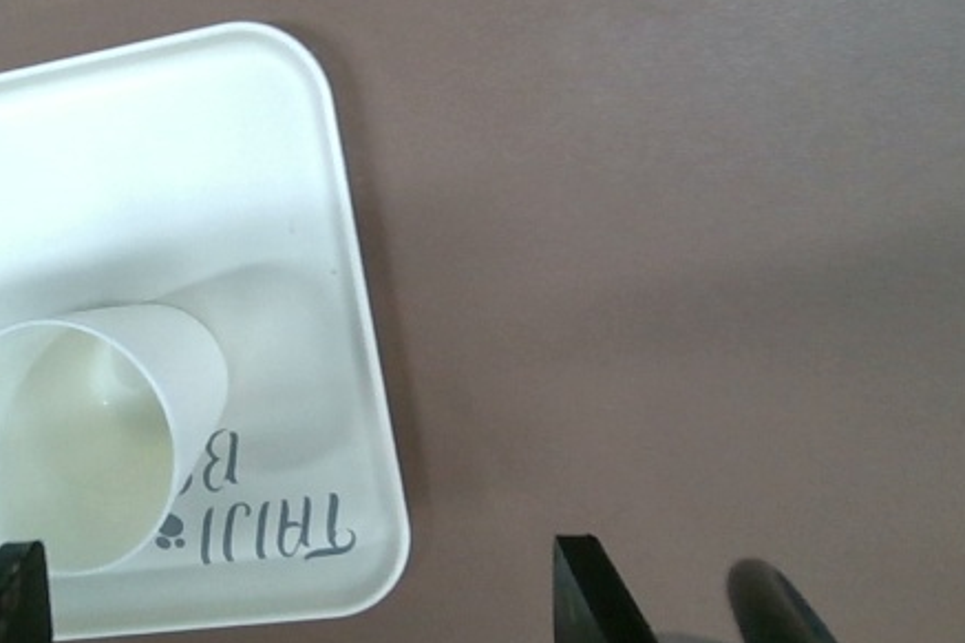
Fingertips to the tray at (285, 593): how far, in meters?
About 0.182 m
